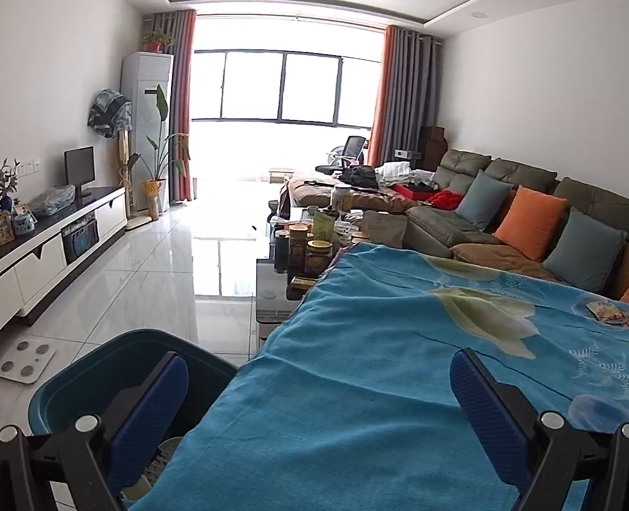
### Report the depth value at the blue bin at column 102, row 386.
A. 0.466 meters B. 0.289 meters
B

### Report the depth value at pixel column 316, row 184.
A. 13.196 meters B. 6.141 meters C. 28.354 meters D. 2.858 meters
D

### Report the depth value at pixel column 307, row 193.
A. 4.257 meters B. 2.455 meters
B

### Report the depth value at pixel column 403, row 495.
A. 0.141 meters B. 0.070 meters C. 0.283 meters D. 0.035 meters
A

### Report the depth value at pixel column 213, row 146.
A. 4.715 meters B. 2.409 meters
A

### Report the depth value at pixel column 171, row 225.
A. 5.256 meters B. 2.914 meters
B

